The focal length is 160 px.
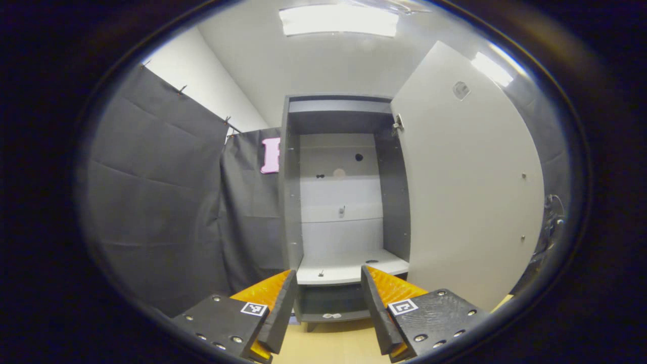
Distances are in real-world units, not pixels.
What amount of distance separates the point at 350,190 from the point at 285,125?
0.41 metres

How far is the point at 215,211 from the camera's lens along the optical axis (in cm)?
91.5

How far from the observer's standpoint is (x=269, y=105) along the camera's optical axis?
8.116 feet

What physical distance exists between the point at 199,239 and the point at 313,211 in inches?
30.19

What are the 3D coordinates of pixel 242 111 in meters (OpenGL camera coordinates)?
(-1.207, 1.229, -1.986)

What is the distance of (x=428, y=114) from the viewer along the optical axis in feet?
0.99

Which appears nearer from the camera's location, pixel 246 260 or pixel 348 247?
pixel 348 247

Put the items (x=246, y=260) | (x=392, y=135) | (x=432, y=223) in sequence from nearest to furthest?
(x=432, y=223) → (x=392, y=135) → (x=246, y=260)

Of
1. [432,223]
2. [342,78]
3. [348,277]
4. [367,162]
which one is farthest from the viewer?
[342,78]

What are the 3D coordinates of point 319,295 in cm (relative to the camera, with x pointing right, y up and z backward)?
(-1.4, -54.6, -54.4)

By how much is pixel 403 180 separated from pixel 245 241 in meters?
0.97

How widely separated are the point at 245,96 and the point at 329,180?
246.9 cm

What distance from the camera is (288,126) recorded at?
1.546 ft

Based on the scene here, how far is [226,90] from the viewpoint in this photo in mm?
1553

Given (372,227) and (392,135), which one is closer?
(392,135)

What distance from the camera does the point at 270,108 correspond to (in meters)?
2.54

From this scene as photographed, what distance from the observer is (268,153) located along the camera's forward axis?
1.16m

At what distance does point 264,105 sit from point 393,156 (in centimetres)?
273.2

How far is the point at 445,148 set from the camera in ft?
0.89

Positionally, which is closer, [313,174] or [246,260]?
[313,174]

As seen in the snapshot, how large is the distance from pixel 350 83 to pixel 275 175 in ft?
6.86

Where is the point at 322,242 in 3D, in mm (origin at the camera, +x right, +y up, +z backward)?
(-3, -277, -638)

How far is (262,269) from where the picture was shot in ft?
2.80
